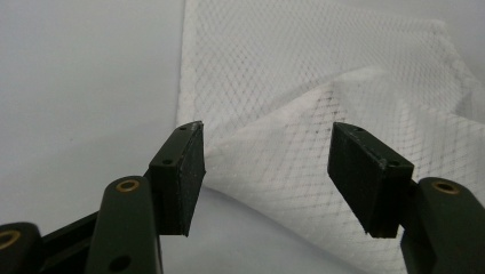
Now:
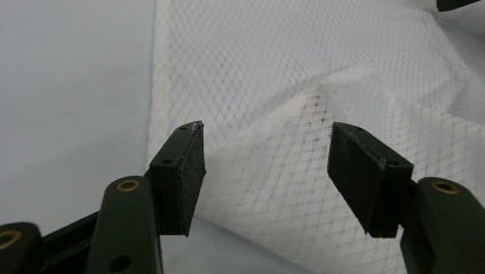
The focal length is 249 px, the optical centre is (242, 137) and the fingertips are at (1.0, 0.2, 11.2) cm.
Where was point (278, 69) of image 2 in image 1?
[293, 68]
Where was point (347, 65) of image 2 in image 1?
[357, 67]
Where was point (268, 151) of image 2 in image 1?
[285, 137]
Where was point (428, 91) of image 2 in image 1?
[434, 95]
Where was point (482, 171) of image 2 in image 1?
[482, 167]
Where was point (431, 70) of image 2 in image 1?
[437, 77]
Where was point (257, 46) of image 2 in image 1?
[275, 47]
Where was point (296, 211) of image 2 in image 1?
[304, 202]
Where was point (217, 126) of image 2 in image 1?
[237, 115]
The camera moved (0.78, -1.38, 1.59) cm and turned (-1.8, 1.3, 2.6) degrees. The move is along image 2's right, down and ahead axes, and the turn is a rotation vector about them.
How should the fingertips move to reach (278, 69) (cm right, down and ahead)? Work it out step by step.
Match in image 1: (293, 68)
Lens distortion: small
Corrected for the turn = (293, 68) rotated by (1.8, -1.3, -2.6) degrees = (284, 58)
Disparity in y = 58 - 69 = -11 px
Pixels from centre = 58 - 137 = -79 px
Depth = (focal length × move down - pixels from centre × move ahead) / disparity = (249 × (-1.38) - (-79) × 1.59) / (-11) = (-343.62 - (-125.61)) / (-11) = -218.01 / (-11) = 19.8 cm
Right of the camera = (x - centre x) × depth / focal length = (278 - 242) × 19.8 / 249 = 2.9 cm
Down from the camera = (y - centre y) × depth / focal length = (69 - 137) × 19.8 / 249 = -5.4 cm
From the fingertips = (right, down, depth) - fingertips = (2.9, -5.4, 19.8) - (1.0, 0.2, 11.2) = (1.9, -5.6, 8.6) cm
Would closing now pinch that exact spot? no
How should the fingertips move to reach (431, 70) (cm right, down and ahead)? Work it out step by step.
Match in image 1: (437, 77)
Lens distortion: small
Corrected for the turn = (437, 77) rotated by (1.8, -1.3, -2.6) degrees = (427, 61)
Disparity in y = 61 - 70 = -9 px, too small to triangulate
Depth by eye ≈ 23.8 cm
Right of the camera ≈ 18.3 cm
Down from the camera ≈ -6.4 cm
From the fingertips = (right, down, depth) - fingertips = (18.3, -6.4, 23.8) - (1.0, 0.2, 11.2) = (17.3, -6.6, 12.6) cm
Would closing now pinch that exact spot? no
